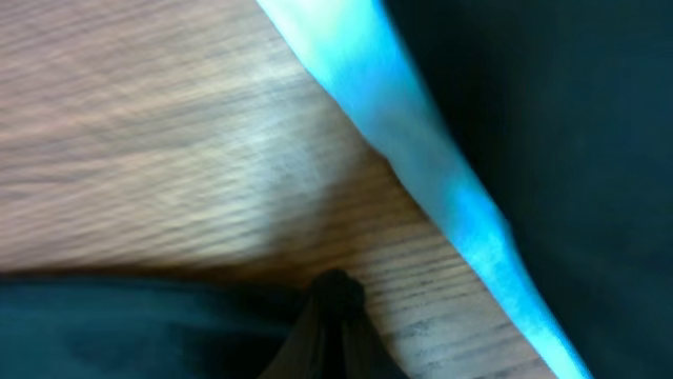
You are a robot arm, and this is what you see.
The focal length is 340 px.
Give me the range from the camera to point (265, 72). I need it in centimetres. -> 10.9 centimetres
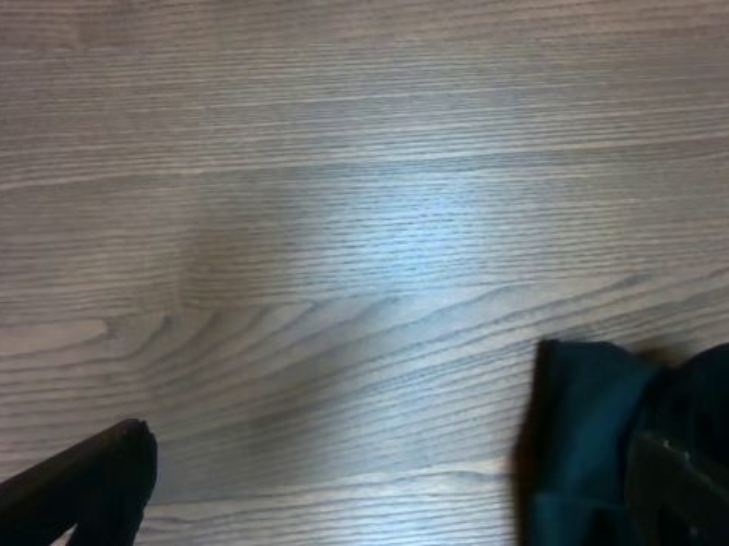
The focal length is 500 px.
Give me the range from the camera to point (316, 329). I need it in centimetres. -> 33.1 centimetres
